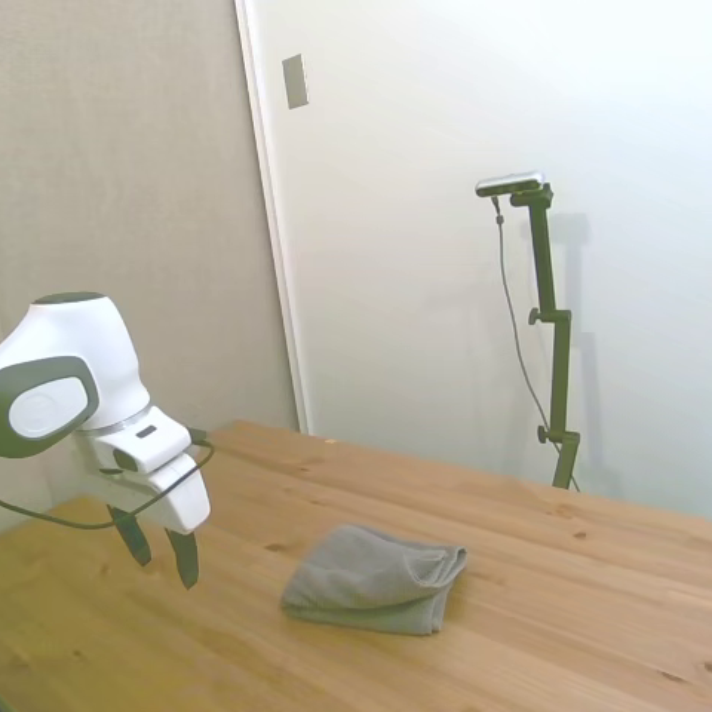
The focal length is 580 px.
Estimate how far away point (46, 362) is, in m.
0.522
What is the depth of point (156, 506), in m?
0.613
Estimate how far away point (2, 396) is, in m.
0.492
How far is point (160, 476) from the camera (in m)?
0.577
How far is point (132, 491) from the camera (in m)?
0.633
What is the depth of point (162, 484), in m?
0.575
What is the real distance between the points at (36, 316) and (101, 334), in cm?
5.9
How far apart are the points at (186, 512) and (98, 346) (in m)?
0.187
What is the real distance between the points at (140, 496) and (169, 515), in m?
0.047
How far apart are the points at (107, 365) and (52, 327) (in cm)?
6.2
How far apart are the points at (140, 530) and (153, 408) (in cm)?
18.2
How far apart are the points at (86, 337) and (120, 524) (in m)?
0.264
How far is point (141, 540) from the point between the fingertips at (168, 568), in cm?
5.0
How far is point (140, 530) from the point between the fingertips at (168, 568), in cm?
5.8
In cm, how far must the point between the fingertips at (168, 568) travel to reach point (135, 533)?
5.9
